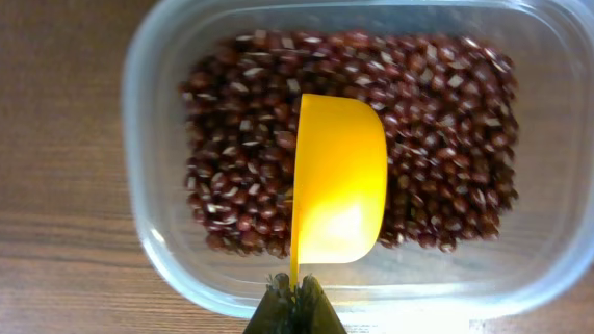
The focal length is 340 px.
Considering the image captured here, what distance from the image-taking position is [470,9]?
17.0cm

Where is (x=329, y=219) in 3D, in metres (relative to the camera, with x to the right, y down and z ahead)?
(0.010, 0.016, 0.105)

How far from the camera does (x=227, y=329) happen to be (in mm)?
199

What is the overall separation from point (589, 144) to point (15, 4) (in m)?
0.314

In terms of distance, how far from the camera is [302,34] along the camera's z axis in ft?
0.428

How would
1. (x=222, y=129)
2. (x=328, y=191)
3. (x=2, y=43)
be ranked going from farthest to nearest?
(x=2, y=43) → (x=222, y=129) → (x=328, y=191)

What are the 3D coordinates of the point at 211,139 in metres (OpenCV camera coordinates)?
(-0.034, -0.011, 0.134)

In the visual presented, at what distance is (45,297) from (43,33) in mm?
150

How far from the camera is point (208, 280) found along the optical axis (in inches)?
7.68

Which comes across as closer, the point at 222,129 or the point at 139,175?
the point at 222,129

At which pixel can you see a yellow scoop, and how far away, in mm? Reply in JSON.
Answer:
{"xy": [336, 179], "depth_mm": 105}

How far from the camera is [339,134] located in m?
0.110

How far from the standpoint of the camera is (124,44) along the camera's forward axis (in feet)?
0.584

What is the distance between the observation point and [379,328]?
197 mm

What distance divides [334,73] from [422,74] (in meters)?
0.037

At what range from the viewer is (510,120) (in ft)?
0.453

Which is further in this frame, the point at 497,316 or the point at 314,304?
the point at 497,316

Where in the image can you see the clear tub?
(157, 96)

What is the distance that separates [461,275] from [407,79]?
0.122 meters
